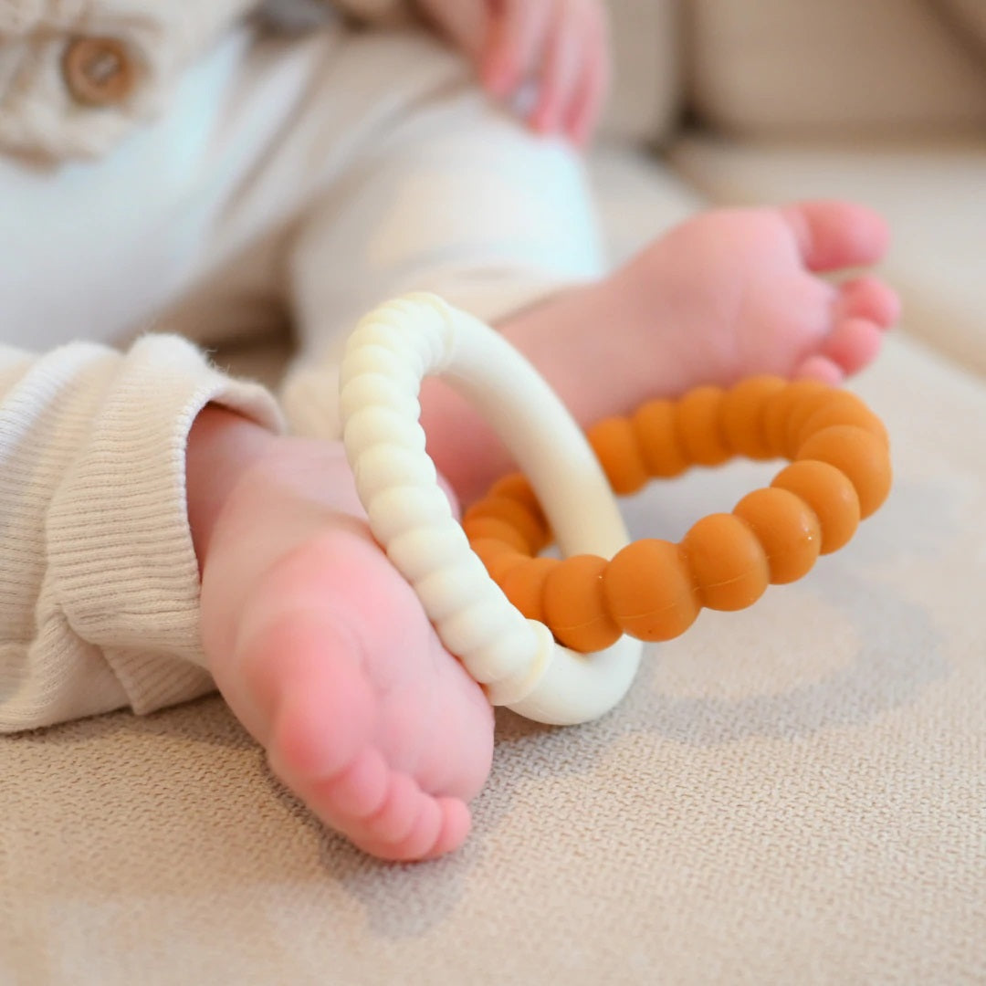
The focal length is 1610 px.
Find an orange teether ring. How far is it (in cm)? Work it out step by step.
Pixel: (714, 540)
Edge pixels: (504, 590), (886, 430)
Size in the image = sqrt((886 - 504)^2 + (590 - 430)^2) = 414 px
True size: about 6.8 cm
Depth = focal length * true size / size in the image = 1610 * 6.8 / 414 = 26.4 cm
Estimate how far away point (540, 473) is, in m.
0.30
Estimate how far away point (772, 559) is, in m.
0.26
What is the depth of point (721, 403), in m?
0.31
